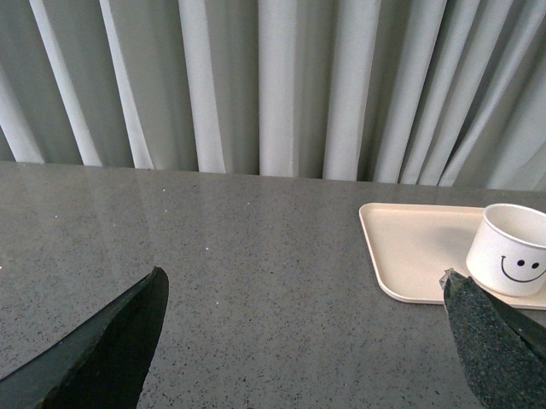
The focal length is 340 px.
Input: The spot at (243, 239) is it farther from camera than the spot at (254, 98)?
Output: nope
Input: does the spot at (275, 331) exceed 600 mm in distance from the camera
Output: nope
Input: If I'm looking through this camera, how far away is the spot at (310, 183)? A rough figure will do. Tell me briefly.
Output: The spot at (310, 183) sits about 674 mm away.
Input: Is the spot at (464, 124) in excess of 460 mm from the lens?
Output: yep
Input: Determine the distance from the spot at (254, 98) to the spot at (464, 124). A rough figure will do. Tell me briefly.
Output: About 391 mm, straight-line.
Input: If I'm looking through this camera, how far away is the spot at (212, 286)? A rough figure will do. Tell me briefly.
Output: 425 mm from the camera.
